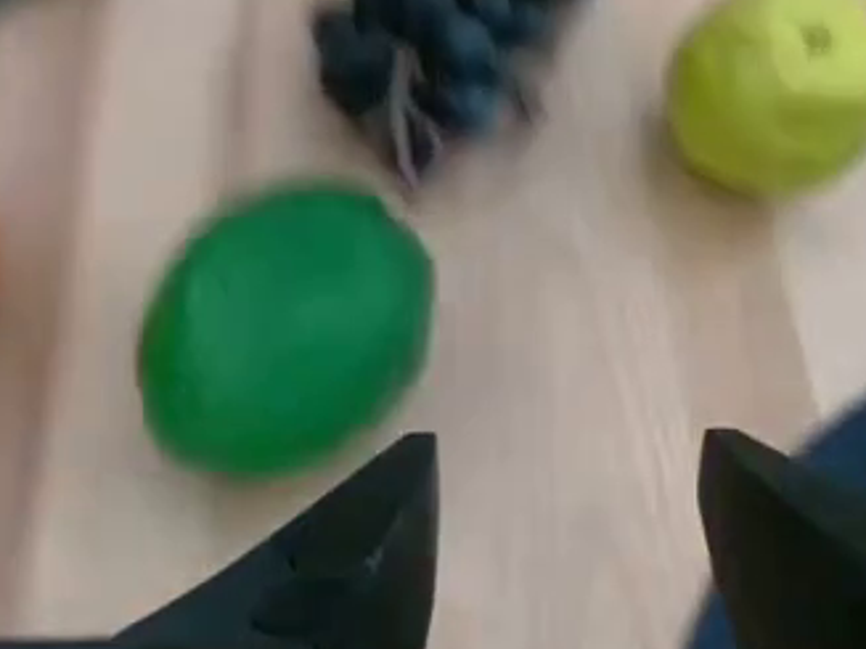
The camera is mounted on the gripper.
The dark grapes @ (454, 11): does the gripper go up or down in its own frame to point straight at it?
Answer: up
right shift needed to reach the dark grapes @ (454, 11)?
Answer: no
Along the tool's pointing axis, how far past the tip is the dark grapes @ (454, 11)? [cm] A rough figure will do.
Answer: 18
